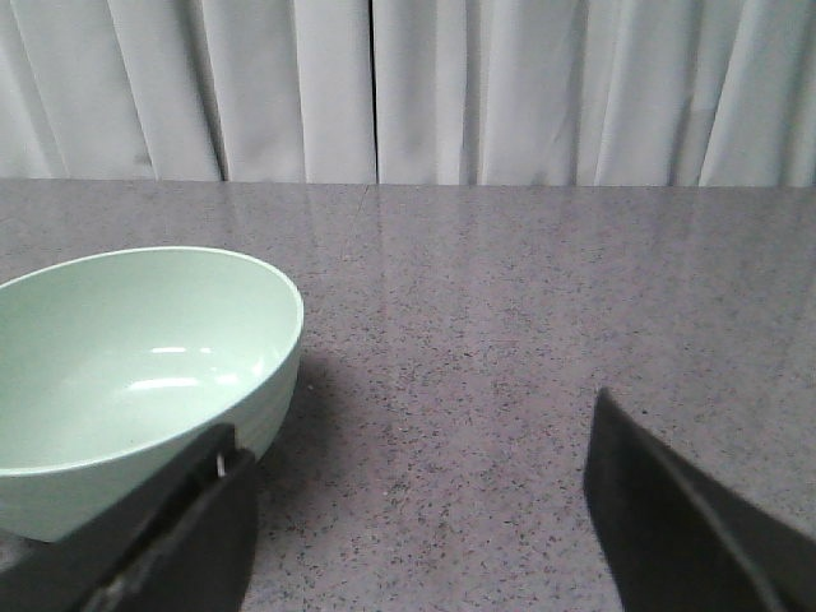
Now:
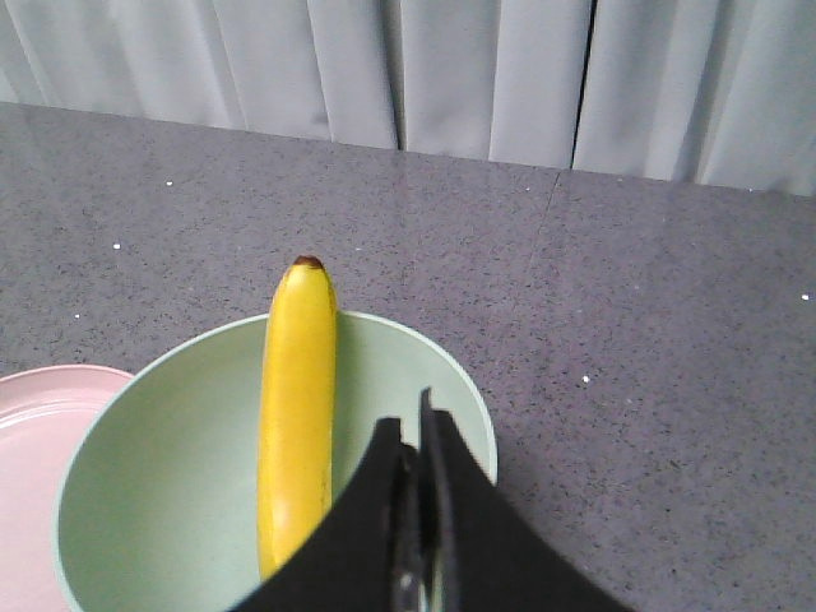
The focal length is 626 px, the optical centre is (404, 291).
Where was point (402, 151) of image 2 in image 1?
[226, 181]
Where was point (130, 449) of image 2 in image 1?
out of view
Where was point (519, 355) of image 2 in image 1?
[339, 305]
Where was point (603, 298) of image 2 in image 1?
[408, 262]
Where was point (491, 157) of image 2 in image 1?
[308, 180]
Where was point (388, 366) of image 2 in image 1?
[211, 289]
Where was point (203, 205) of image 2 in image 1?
[23, 235]
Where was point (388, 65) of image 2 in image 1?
[203, 104]
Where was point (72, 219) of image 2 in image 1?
out of view
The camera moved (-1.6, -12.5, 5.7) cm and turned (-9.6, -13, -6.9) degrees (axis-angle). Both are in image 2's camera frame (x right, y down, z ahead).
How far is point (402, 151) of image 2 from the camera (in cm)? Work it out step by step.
In image 1: (226, 181)
Lens distortion: small
Corrected for the turn = (226, 181) rotated by (9.6, 13, 6.9) degrees = (389, 62)
Parallax in y = 62 − 151 = -89 px
Pixels from centre = 62 − 291 = -229 px
Depth = (focal length × move down − pixels from centre × move ahead) / parallax = (626 × (-12.5) − (-229) × 5.7) / (-89) = (-7825 − (-1305.3)) / (-89) = -6519.7 / (-89) = 73.3 cm
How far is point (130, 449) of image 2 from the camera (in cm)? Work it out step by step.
In image 1: out of view, so can't triangulate
Depth ≈ 32.5 cm
